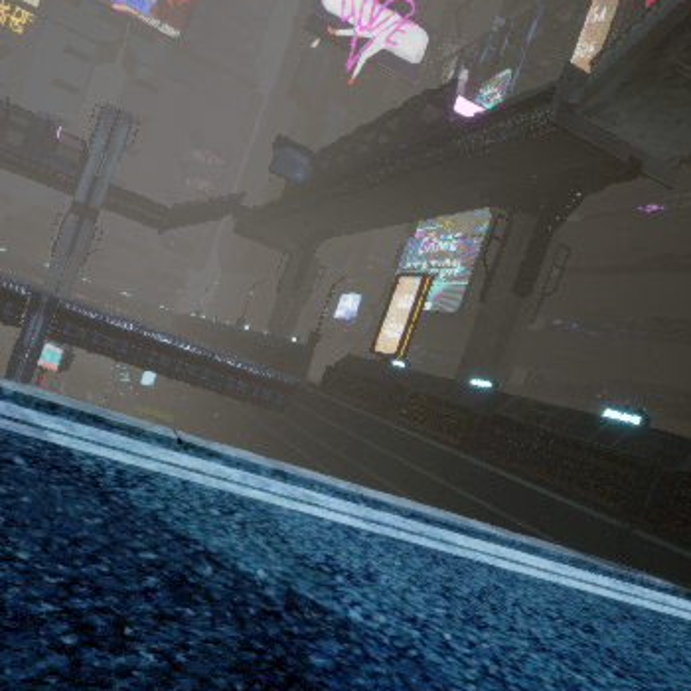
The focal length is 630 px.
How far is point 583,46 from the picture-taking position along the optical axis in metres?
40.8

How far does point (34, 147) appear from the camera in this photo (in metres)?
46.9

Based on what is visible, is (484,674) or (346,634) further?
(484,674)

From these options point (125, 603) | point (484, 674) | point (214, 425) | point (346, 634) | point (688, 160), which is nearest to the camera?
point (125, 603)

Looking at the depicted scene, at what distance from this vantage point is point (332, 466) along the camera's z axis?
83.6ft

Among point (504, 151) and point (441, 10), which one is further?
point (441, 10)

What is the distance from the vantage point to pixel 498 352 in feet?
85.8

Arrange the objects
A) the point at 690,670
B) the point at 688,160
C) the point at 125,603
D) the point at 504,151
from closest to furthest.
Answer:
the point at 125,603 < the point at 690,670 < the point at 688,160 < the point at 504,151

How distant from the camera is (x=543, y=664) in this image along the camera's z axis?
2168mm

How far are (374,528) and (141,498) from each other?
1.42 meters

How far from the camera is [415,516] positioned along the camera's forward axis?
167 inches

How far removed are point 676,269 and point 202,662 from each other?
32891mm

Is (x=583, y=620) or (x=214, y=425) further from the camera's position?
(x=214, y=425)

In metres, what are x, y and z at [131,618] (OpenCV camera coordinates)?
(-0.48, 0.61, 1.33)

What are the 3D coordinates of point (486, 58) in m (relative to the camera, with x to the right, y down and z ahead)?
(12.38, -26.43, 61.83)

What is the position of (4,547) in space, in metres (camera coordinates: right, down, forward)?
(-0.83, 0.49, 1.41)

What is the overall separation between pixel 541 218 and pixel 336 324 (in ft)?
143

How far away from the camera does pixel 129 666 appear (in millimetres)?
1149

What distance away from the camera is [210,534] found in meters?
2.14

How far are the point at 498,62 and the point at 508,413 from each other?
1360 inches

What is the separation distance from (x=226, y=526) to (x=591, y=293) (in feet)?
107

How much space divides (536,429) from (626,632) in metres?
15.0

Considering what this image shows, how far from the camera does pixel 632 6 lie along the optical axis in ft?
114
